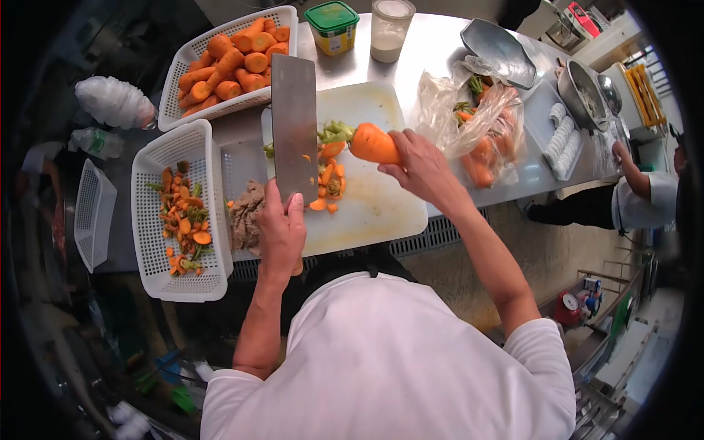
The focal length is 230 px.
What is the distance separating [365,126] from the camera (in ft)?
1.096

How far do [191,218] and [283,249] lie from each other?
38.2cm

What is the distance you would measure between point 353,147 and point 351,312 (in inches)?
9.92

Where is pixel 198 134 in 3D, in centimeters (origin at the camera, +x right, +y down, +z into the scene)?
(-40.1, -22.2, 46.0)

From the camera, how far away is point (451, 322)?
0.951 ft

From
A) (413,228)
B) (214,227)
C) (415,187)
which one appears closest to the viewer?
(415,187)

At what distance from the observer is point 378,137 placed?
331mm

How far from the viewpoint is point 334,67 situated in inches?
21.45

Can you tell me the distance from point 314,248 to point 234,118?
1.441ft

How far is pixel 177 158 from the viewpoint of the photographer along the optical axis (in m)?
0.531

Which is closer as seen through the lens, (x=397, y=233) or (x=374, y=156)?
(x=374, y=156)

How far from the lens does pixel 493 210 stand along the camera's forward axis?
142.7 centimetres

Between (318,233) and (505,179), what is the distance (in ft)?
1.583

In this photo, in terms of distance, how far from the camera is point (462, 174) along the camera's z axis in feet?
1.673

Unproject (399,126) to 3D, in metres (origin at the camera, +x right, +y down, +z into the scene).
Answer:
(0.112, -0.221, 0.494)

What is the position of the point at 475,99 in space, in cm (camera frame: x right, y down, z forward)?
(36.7, -35.6, 52.6)

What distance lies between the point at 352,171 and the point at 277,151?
24.4cm

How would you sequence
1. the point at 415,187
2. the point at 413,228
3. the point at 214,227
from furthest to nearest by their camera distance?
the point at 413,228 > the point at 214,227 > the point at 415,187

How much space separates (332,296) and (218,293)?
10.72 inches

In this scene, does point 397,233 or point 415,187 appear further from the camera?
point 397,233

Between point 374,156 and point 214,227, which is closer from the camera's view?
point 374,156

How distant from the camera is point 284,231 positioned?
27.9 cm

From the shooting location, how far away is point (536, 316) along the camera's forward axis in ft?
0.795
